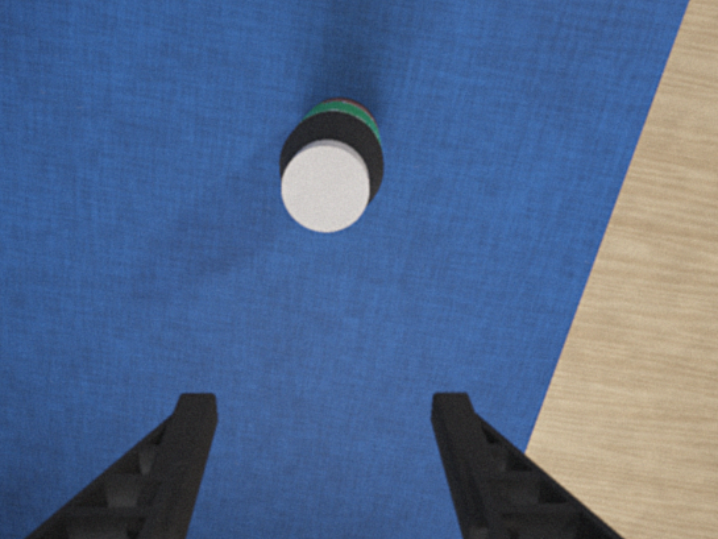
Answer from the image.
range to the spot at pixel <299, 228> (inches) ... 13
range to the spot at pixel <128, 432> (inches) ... 15
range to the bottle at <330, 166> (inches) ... 7
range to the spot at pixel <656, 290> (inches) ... 48
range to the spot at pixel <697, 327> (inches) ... 49
